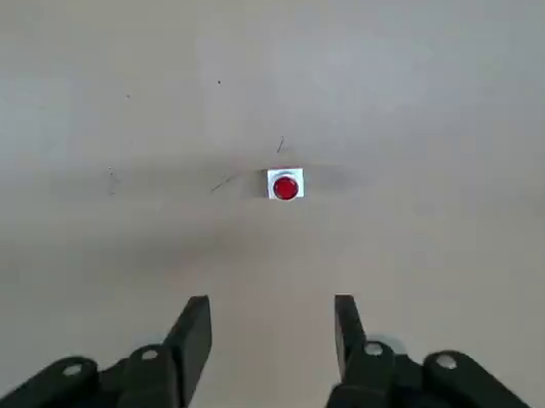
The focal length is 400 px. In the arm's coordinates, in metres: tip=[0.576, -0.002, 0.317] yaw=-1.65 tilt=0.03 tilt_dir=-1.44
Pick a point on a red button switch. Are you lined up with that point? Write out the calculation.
Red button switch: pixel (285, 187)
Spot straight below the gripper: (283, 199)
Gap right in the picture ≈ 0.003 m
Gap up in the picture ≈ 0.012 m
Picture right, in the arm's axes = (cos(yaw), sin(yaw)) = (cos(-1.65), sin(-1.65)) = (-0.079, -0.997)
Picture up, in the arm's axes = (-sin(yaw), cos(yaw)) = (0.997, -0.079)
Move = gap right · picture right + gap up · picture up = 0.003 · (-0.079, -0.997) + 0.012 · (0.997, -0.079) = (0.012, -0.004) m
Target = tip + move = (0.576, -0.002) + (0.012, -0.004) = (0.588, -0.006) m
Distance to move = √(0.012² + (-0.004)²) = 0.013 m
Lined up (within 0.02 m)? 0.013 < 0.02, so yes
